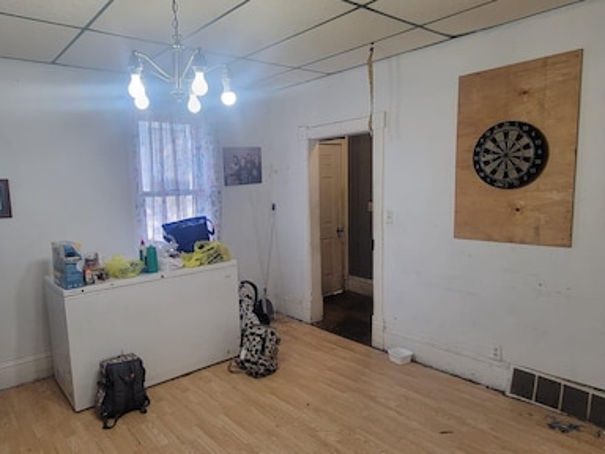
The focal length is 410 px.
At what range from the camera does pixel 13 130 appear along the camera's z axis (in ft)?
9.64

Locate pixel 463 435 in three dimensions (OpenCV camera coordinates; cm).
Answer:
(94, 123, 253)

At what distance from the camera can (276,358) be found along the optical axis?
348 cm

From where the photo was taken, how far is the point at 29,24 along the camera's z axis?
2.30 m

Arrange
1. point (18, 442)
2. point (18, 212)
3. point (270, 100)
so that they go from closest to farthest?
point (18, 442), point (18, 212), point (270, 100)

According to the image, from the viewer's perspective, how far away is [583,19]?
252cm

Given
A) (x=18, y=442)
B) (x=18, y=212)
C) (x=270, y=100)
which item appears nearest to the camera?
(x=18, y=442)

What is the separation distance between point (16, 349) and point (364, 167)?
424cm

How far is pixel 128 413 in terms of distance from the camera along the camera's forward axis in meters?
2.67

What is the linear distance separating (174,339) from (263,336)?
28.7 inches

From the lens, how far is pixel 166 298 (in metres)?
3.04

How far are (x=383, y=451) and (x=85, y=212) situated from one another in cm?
283

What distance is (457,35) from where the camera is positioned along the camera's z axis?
295 cm

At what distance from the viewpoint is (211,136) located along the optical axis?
13.8 feet

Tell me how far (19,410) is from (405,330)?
2964 millimetres

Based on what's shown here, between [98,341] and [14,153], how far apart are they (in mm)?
1553

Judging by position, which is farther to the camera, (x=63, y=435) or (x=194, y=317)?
(x=194, y=317)

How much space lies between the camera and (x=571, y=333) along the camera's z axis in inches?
108

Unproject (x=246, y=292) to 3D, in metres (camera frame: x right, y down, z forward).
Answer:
(-0.62, 0.70, 4.44)

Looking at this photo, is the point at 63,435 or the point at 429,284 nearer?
the point at 63,435

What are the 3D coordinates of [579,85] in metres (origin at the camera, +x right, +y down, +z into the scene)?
(1.61, -0.83, 2.56)

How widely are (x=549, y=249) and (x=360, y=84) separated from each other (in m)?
1.95
